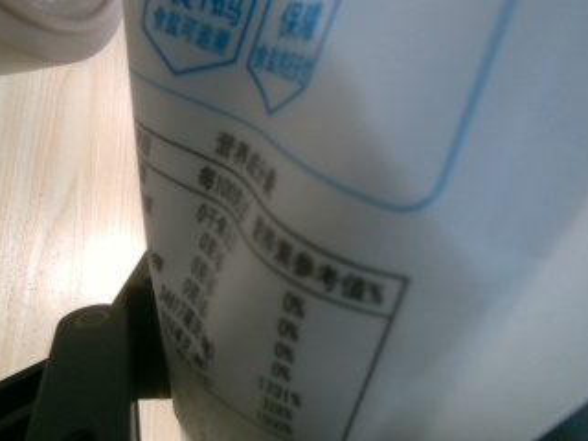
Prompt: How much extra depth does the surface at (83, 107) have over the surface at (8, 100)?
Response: That's about 59mm.

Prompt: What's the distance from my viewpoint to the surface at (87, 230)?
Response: Close to 231mm.

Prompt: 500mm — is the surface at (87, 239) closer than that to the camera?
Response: yes

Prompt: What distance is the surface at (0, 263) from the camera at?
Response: It's 164mm away.

